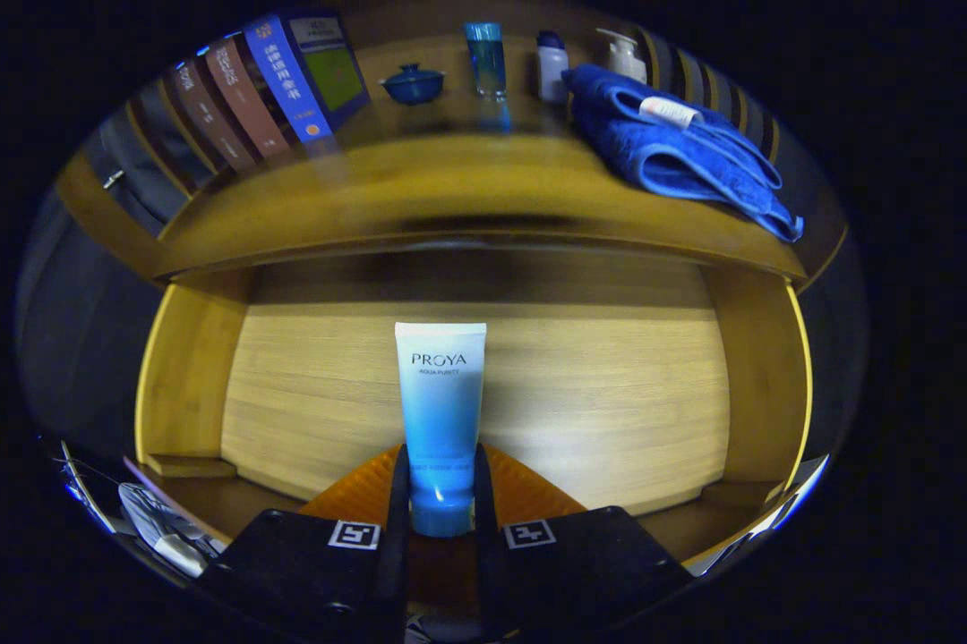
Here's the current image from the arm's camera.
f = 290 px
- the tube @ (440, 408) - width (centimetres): 3
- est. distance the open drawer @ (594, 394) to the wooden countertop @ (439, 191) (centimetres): 19
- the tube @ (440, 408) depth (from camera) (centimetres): 12
